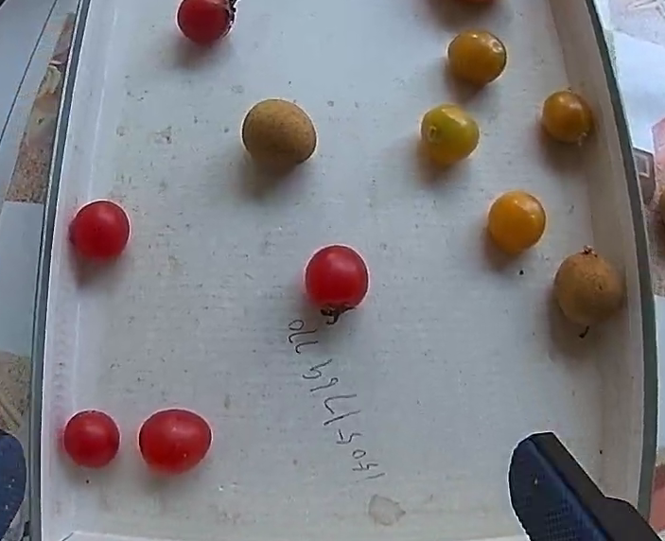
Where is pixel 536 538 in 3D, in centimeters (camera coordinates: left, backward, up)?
(-4.0, -9.8, -5.1)

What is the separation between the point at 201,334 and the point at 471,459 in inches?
4.26

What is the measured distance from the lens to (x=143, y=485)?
0.630 ft

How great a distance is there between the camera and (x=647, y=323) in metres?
0.187

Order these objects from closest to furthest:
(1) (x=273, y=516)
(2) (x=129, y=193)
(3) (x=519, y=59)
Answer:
(1) (x=273, y=516), (2) (x=129, y=193), (3) (x=519, y=59)

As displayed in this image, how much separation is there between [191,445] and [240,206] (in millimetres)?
89

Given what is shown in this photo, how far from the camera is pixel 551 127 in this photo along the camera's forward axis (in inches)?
8.65

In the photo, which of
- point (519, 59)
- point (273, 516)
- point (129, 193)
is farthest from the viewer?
point (519, 59)

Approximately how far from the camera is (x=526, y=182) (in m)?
0.223

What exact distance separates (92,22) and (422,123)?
138 millimetres

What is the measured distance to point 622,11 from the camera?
24.9 centimetres

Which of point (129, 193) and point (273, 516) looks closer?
point (273, 516)

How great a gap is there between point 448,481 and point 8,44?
98.3cm

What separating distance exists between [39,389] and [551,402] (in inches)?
7.17

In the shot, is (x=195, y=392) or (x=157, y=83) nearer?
(x=195, y=392)

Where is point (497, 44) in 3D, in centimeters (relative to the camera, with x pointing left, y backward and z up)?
(-6.7, -21.4, 8.9)

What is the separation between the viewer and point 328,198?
21.6 cm

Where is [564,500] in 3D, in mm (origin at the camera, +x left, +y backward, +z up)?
(-41, -89, -39)

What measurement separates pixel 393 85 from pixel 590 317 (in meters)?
0.118

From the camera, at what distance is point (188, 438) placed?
0.181 m

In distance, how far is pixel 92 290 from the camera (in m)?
0.205

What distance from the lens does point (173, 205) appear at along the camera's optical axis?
0.213 meters
